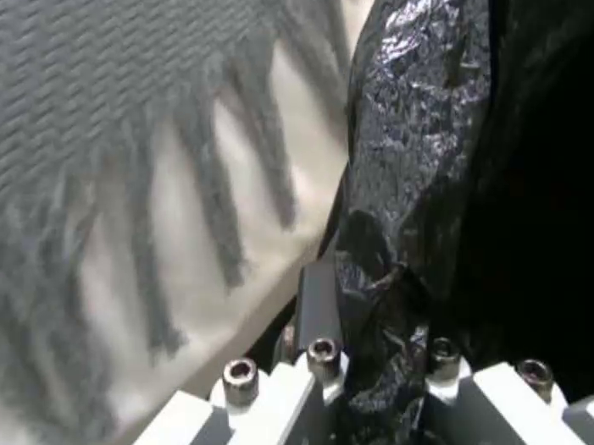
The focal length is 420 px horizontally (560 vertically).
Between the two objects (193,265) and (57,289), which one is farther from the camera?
(193,265)

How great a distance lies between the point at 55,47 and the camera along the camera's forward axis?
21.4 cm

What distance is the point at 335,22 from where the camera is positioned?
1.062 ft

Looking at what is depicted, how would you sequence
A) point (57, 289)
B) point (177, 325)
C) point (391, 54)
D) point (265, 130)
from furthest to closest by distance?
point (265, 130), point (177, 325), point (57, 289), point (391, 54)

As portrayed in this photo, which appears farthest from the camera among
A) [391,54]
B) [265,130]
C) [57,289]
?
[265,130]

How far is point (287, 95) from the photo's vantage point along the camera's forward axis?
0.973 feet

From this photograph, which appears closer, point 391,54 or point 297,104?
point 391,54

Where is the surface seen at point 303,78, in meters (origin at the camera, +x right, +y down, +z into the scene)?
(0.005, -0.078, 0.306)

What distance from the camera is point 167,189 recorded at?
24.4cm

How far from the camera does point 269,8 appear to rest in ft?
0.95

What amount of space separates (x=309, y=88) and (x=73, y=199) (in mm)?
166

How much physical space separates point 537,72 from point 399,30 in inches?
1.74

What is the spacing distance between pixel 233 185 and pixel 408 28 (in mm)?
176

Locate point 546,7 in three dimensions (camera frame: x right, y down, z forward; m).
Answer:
(0.068, -0.044, 0.111)

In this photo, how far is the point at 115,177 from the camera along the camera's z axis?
0.23 m

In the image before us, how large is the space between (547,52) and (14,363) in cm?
23.5

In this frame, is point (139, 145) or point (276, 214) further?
point (276, 214)

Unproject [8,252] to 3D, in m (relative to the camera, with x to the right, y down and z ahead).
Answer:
(-0.132, 0.011, 0.198)

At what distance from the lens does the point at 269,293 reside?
11.17 inches

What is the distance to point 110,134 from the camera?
0.744ft

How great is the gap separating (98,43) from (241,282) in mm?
128

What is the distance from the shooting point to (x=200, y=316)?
25.2cm
